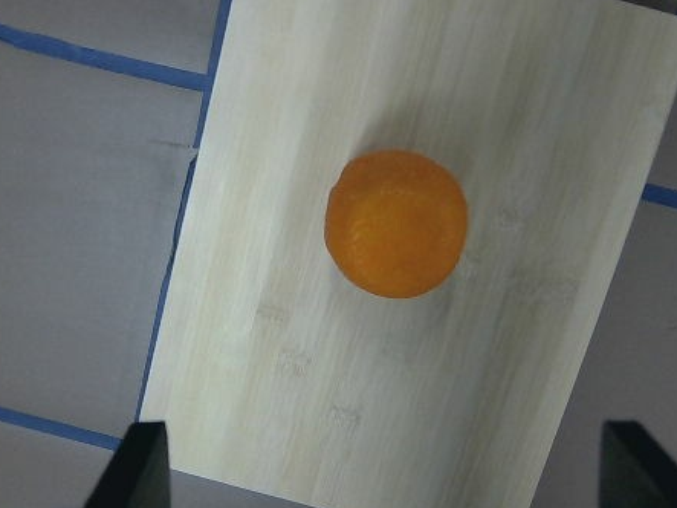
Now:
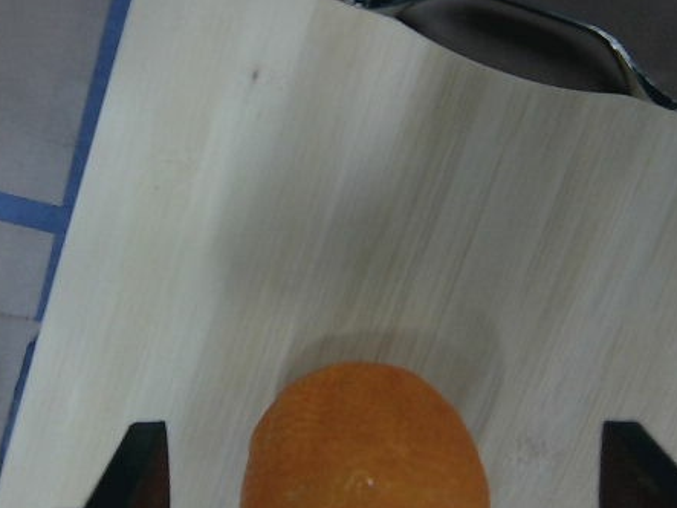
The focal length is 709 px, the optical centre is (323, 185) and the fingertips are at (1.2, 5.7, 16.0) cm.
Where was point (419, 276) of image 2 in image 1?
[427, 102]
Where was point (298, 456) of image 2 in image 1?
[355, 180]
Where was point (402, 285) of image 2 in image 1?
[417, 109]
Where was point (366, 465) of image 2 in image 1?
[392, 180]
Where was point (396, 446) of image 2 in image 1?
[409, 171]
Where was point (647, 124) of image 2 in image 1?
[564, 0]
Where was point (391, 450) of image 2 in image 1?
[406, 174]
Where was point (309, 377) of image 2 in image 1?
[362, 157]
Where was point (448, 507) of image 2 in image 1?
[438, 200]
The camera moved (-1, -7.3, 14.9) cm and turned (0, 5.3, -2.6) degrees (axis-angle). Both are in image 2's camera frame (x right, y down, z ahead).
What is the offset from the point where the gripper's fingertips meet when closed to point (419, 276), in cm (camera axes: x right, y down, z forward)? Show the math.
In image 1: (427, 102)
Lens distortion: small
Without the rotation = (427, 102) rotated by (0, -5.3, 2.6) degrees = (364, 106)
Disparity in y = 106 − 276 = -170 px
Pixels from centre = 106 − 185 = -79 px
Depth = (focal length × move down − pixels from centre × move ahead) / disparity = (709 × (-7.3) − (-79) × 14.9) / (-170) = (-5175.7 − (-1177.1)) / (-170) = -3998.6 / (-170) = 23.5 cm
Right of the camera = (x − centre x) × depth / focal length = (419 − 323) × 23.5 / 709 = 3.2 cm
Down from the camera = (y − centre y) × depth / focal length = (276 − 185) × 23.5 / 709 = 3.0 cm
From the fingertips = (right, down, depth) − fingertips = (3.2, 3.0, 23.5) − (1.2, 5.7, 16.0) = (2.0, -2.7, 7.5) cm
Between the fingers? no
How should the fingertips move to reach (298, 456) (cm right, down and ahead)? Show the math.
In image 1: (355, 180)
Lens distortion: small
Without the rotation = (355, 180) rotated by (0, -5.3, 2.6) degrees = (290, 180)
Disparity in y = 180 − 456 = -276 px
Pixels from centre = 180 − 185 = -5 px
Depth = (focal length × move down − pixels from centre × move ahead) / disparity = (709 × (-7.3) − (-5) × 14.9) / (-276) = (-5175.7 − (-74.5)) / (-276) = -5101.2 / (-276) = 18.5 cm
Right of the camera = (x − centre x) × depth / focal length = (298 − 323) × 18.5 / 709 = -0.7 cm
Down from the camera = (y − centre y) × depth / focal length = (456 − 185) × 18.5 / 709 = 7.1 cm
From the fingertips = (right, down, depth) − fingertips = (-0.7, 7.1, 18.5) − (1.2, 5.7, 16.0) = (-1.9, 1.4, 2.5) cm
Between the fingers? no
